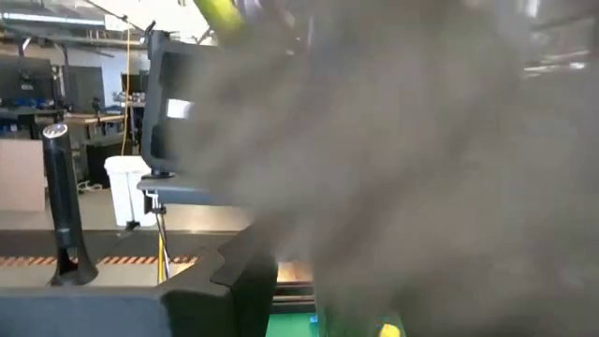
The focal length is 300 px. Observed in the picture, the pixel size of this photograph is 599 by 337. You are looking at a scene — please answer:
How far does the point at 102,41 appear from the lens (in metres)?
4.266

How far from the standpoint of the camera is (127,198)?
2805 mm

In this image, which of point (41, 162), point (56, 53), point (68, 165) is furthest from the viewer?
point (56, 53)

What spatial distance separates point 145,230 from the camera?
9.089 feet

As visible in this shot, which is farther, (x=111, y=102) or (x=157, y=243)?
(x=111, y=102)

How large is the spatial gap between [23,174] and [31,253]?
1058 mm

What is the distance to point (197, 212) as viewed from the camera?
10.229 ft

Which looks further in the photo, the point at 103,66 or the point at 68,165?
the point at 103,66

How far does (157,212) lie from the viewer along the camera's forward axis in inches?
35.67

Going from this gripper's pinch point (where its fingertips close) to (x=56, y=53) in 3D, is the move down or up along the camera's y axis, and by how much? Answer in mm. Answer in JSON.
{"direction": "up", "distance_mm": 1629}

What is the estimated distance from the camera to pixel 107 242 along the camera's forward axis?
8.172 ft

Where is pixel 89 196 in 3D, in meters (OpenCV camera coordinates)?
(-2.500, 0.290, 3.528)

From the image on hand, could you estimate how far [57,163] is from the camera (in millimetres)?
1813

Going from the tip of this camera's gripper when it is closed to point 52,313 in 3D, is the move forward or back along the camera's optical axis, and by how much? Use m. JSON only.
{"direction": "back", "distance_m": 0.074}

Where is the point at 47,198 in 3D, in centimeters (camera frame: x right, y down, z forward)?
(-260.8, 28.2, 306.7)

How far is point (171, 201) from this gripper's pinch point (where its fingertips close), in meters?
0.817

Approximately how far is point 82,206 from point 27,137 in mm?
877

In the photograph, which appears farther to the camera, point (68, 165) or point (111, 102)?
point (111, 102)

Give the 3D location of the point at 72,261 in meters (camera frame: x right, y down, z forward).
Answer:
(-1.526, 0.600, 1.992)

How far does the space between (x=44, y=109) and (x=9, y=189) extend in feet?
3.117

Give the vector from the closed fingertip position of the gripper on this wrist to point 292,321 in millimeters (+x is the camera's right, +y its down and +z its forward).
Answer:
(-27, 243, 418)

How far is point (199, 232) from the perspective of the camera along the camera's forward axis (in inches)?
106.43

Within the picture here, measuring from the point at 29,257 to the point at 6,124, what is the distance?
1720 mm

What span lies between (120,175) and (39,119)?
1473 mm

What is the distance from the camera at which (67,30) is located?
4.125m

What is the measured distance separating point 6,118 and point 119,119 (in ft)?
5.031

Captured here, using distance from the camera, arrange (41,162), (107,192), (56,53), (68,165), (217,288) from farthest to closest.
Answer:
1. (56,53)
2. (107,192)
3. (41,162)
4. (68,165)
5. (217,288)
